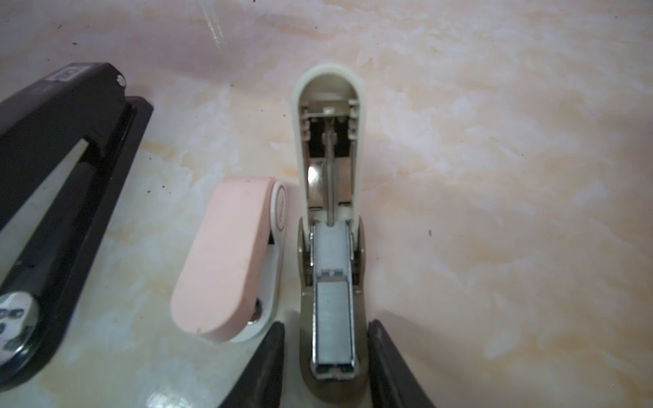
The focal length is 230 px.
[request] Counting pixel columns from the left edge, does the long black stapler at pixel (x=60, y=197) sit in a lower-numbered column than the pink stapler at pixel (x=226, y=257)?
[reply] yes
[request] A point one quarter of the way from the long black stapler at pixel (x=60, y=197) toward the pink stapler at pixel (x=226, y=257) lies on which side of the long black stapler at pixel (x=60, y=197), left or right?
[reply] right
